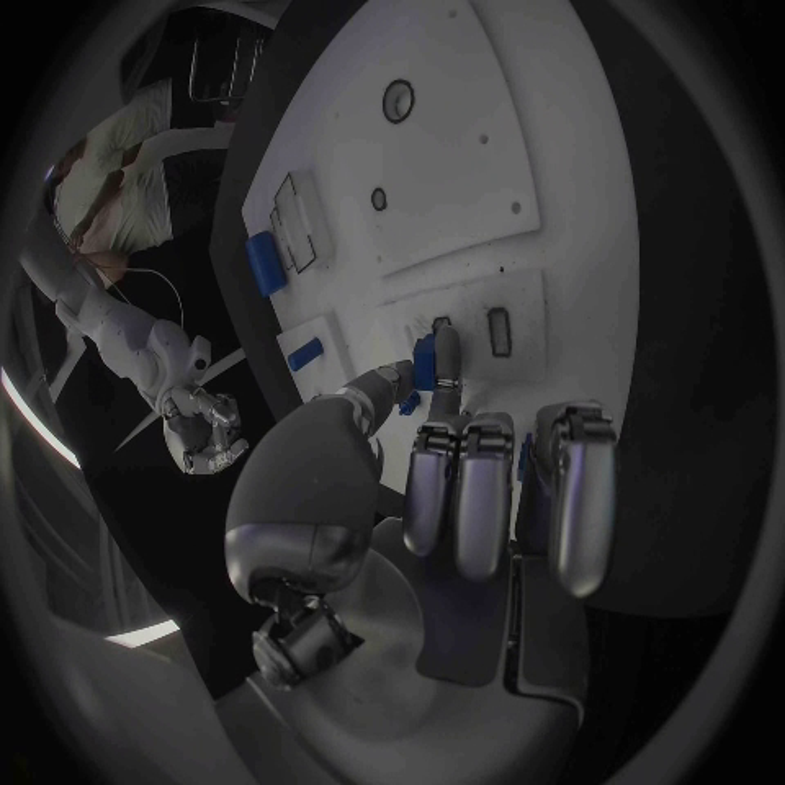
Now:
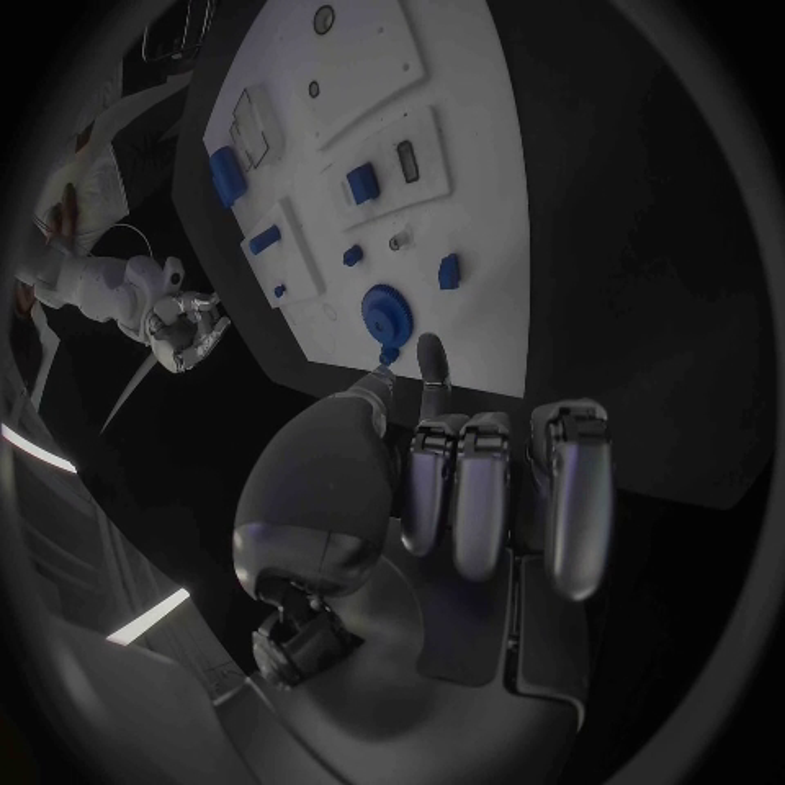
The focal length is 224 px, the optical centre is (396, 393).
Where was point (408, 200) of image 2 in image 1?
[491, 374]
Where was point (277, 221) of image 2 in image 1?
[320, 335]
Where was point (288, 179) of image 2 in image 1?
[337, 294]
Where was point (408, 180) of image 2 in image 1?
[495, 353]
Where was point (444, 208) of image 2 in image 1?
[531, 389]
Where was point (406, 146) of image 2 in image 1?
[500, 314]
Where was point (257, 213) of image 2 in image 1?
[298, 316]
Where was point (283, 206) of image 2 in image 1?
[329, 323]
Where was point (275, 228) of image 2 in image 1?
[318, 341]
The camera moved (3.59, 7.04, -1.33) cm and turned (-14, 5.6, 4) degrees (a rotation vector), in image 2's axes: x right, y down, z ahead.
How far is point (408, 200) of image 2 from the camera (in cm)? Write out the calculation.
Match in image 1: (491, 374)
Lens distortion: too large to triangulate
Depth by eye ≈ 14.4 cm
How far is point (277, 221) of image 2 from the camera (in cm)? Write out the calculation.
Match in image 1: (320, 335)
Lens distortion: too large to triangulate
Depth by eye ≈ 21.6 cm
